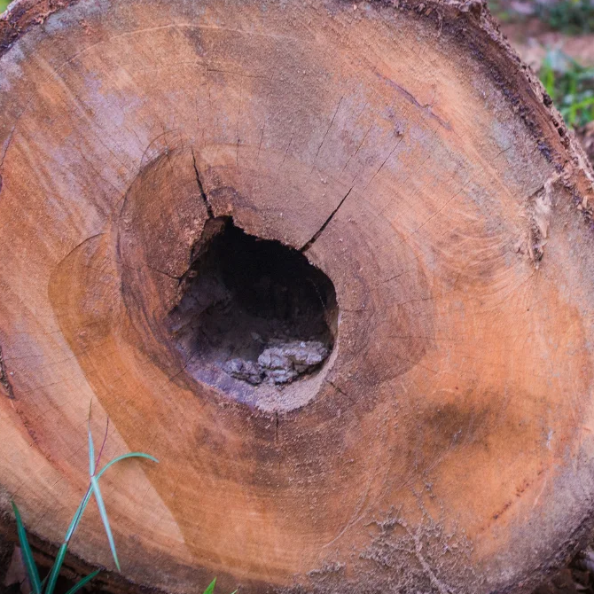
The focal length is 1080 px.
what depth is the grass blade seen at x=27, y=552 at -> I'd estimate 817 mm.
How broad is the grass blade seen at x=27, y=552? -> Best guess: 8 mm.
